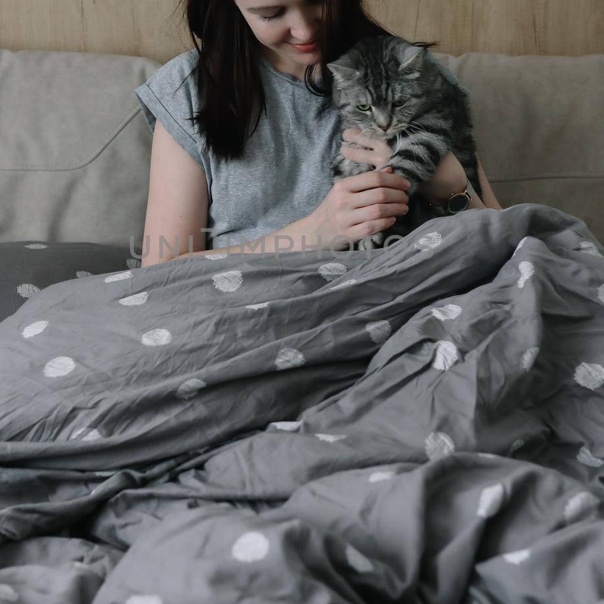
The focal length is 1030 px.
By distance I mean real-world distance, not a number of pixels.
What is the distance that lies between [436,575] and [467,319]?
37 centimetres

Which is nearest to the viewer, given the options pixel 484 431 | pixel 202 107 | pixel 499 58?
pixel 484 431

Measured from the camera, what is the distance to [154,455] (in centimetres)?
109

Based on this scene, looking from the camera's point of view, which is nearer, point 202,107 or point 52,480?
point 52,480

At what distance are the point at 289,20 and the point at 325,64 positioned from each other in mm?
123

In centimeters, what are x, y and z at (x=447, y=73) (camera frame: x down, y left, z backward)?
(-40, -25, -178)

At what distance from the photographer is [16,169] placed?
1.84 m

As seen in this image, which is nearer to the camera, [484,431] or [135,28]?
[484,431]

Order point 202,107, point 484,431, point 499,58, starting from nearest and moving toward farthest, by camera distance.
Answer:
1. point 484,431
2. point 202,107
3. point 499,58

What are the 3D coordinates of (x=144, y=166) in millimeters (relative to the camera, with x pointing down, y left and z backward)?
(-247, 288, -1855)

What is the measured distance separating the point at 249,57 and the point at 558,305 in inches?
28.6

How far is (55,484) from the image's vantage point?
42.3 inches

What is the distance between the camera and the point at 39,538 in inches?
39.9

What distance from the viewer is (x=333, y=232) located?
1.50 metres

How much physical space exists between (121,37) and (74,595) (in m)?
1.53

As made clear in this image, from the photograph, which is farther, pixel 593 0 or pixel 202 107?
pixel 593 0

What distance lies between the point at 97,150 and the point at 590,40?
1112mm

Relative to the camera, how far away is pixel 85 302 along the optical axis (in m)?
1.26

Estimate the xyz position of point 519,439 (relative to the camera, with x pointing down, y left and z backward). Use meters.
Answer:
(0.14, -0.22, -1.08)

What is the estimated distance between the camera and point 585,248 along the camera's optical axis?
1279 millimetres

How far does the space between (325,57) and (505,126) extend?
0.44 metres

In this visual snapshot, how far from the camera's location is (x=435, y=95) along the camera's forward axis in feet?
5.39

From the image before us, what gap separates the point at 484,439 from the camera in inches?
41.2
